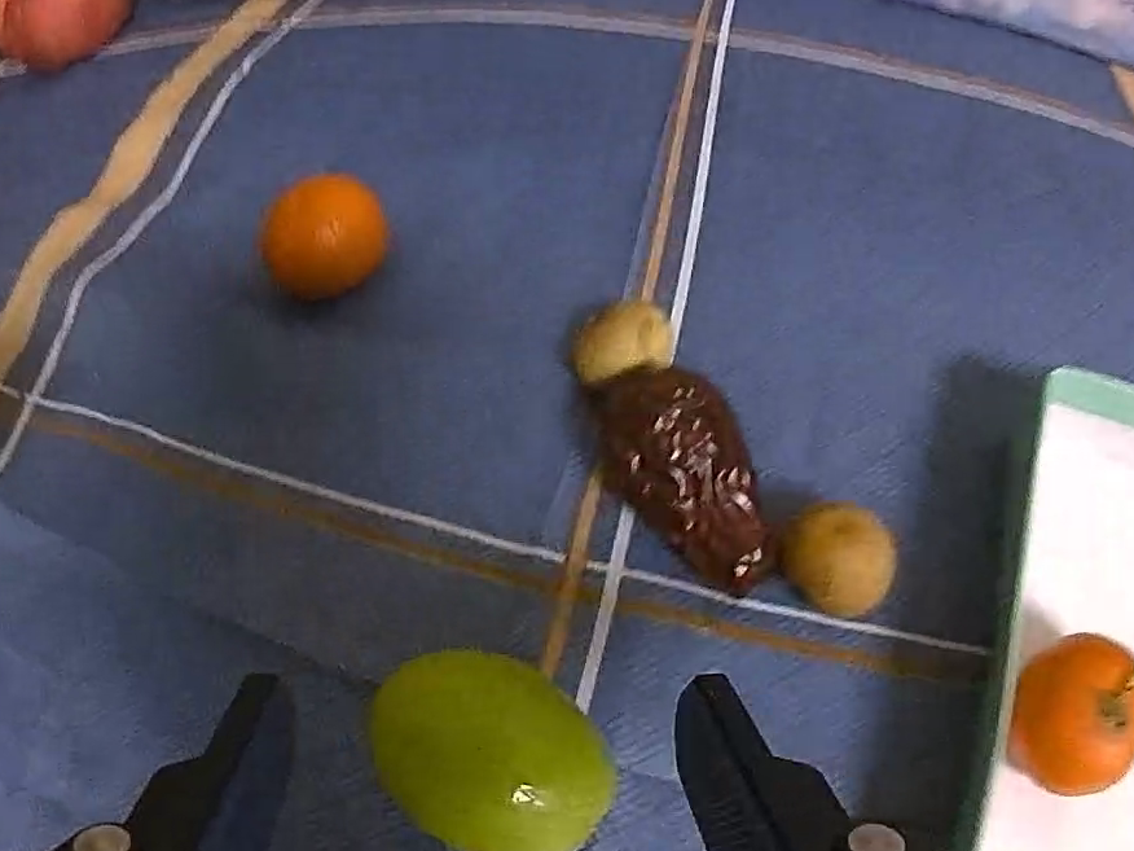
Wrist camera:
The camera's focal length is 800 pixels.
If each half of the frame held a separate inventory, which half's inventory, left or right, would be missing the tangerine at [325, 235]? Format: JSON
=> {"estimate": "right"}
Ignoring the half of the frame that the tangerine at [325, 235] is missing from, which half remains to look at, left or right? Format: JSON
=> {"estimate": "left"}
Someone says the tangerine at [325, 235] is farther from the camera than the green grape at [491, 757]. Are they right? Format: JSON
=> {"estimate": "yes"}
